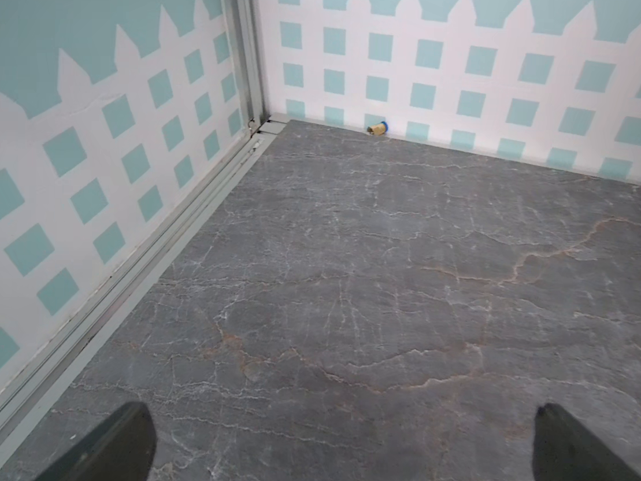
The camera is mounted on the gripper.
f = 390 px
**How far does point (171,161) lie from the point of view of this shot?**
17.6 in

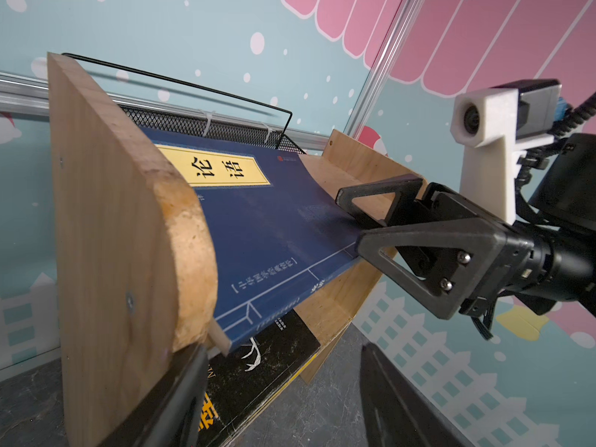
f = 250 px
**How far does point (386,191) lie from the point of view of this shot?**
9.1 in

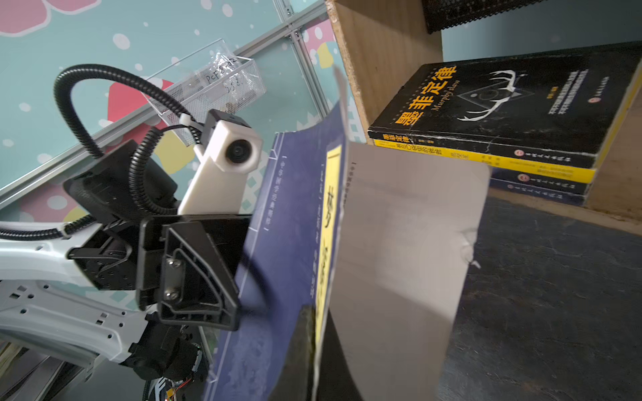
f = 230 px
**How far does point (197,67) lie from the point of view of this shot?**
23.9 in

